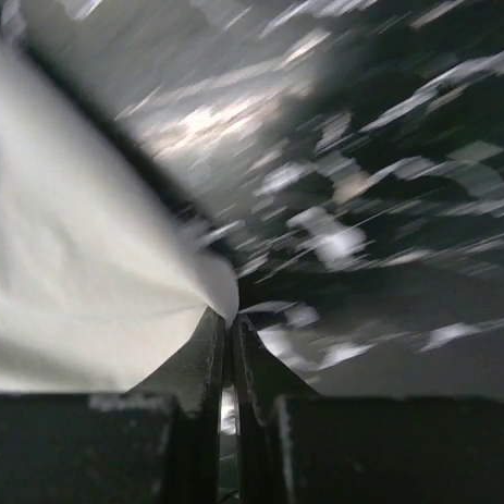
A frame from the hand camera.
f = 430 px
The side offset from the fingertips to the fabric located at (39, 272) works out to 7.1 centimetres left.
